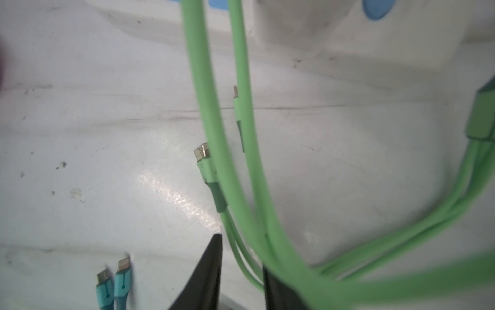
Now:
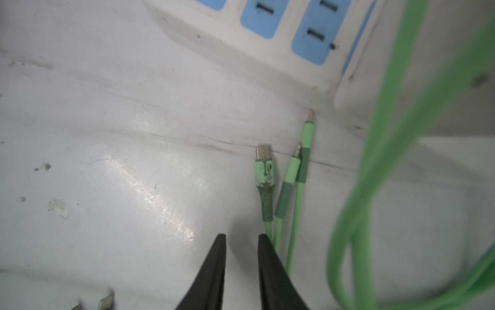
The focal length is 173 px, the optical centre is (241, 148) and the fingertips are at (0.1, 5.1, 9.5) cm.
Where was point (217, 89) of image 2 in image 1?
[175, 66]
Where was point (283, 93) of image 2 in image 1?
[227, 51]
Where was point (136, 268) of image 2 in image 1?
[142, 232]
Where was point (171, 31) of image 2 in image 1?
[122, 26]
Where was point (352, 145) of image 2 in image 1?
[302, 81]
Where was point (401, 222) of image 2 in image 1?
[374, 149]
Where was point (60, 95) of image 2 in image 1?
[61, 106]
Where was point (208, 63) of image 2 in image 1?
[163, 46]
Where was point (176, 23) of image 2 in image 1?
[120, 16]
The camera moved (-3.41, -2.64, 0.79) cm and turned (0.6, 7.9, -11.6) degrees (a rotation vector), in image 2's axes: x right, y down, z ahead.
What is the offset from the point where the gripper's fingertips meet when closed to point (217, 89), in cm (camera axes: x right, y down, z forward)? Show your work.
Match in image 1: (175, 66)
Lens distortion: small
Corrected for the turn = (175, 66) rotated by (-0.6, -7.9, 11.6) degrees = (166, 49)
Parallax in x = 166 - 217 = -51 px
Pixels from centre = 166 - 241 = -75 px
Depth = (focal length * move right - pixels from centre * move ahead) / parallax = (173 * (-3.41) - (-75) * 0.79) / (-51) = (-589.93 - (-59.25)) / (-51) = -530.68 / (-51) = 10.4 cm
Right of the camera ≈ -1.4 cm
Down from the camera ≈ -3.3 cm
Offset = (right, down, depth) - fingertips = (-1.4, -3.3, 10.4) - (0.1, 5.1, 9.5) = (-1.5, -8.4, 0.9) cm
Would the fingertips close on that exact spot? no
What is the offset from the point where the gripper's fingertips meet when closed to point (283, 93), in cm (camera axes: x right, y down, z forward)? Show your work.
Match in image 1: (227, 51)
Lens distortion: small
Corrected for the turn = (227, 51) rotated by (-0.6, -7.9, 11.6) degrees = (223, 49)
Parallax in x = 223 - 283 = -60 px
Pixels from centre = 223 - 241 = -18 px
Depth = (focal length * move right - pixels from centre * move ahead) / parallax = (173 * (-3.41) - (-18) * 0.79) / (-60) = (-589.93 - (-14.22)) / (-60) = -575.71 / (-60) = 9.6 cm
Right of the camera ≈ 2.3 cm
Down from the camera ≈ -2.9 cm
Offset = (right, down, depth) - fingertips = (2.3, -2.9, 9.6) - (0.1, 5.1, 9.5) = (2.2, -8.0, 0.1) cm
Would the fingertips close on that exact spot? no
